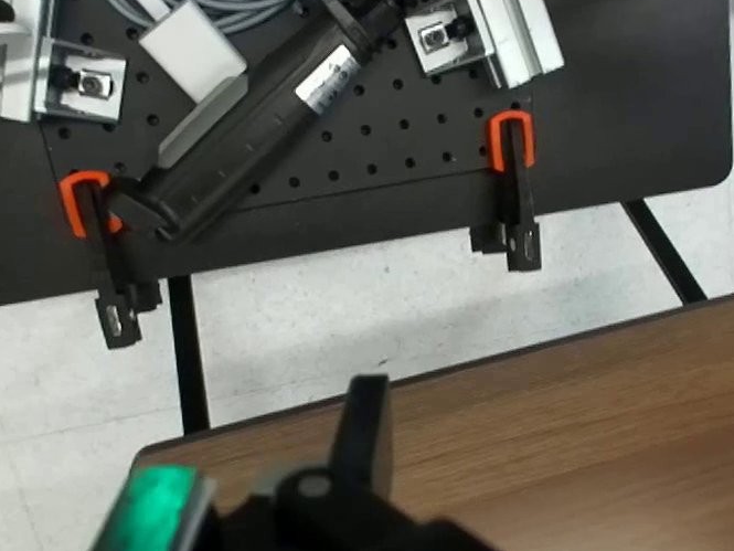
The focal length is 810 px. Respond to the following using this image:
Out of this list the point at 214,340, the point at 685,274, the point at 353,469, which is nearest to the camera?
the point at 353,469

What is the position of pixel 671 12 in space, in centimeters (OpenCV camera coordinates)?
(20.3, -17.6, 52.7)

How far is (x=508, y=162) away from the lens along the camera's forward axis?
0.525m

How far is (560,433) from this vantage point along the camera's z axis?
574 mm

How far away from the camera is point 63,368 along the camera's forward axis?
1.273 meters

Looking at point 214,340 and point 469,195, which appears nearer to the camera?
point 469,195

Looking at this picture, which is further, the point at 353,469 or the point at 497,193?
the point at 497,193

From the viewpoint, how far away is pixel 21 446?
1291mm

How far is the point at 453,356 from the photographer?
1.290 metres

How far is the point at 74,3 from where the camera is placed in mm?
493

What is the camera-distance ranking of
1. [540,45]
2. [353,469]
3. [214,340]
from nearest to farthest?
[353,469] → [540,45] → [214,340]

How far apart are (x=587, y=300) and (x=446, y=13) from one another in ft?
2.844

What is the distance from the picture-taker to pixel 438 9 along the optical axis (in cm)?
50.7

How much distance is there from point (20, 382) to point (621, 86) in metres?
1.042

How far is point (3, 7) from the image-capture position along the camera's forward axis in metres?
0.423

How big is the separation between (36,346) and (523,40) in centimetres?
98.8

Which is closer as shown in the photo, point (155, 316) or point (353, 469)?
point (353, 469)

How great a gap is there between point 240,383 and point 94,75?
2.674 ft

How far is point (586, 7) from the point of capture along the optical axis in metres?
0.520

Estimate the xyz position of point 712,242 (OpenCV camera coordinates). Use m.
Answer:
(0.568, -0.056, 1.276)

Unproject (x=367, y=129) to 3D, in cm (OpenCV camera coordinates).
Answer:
(0.1, -9.3, 52.8)

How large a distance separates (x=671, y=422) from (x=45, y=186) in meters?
0.452

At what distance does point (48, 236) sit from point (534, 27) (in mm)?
322
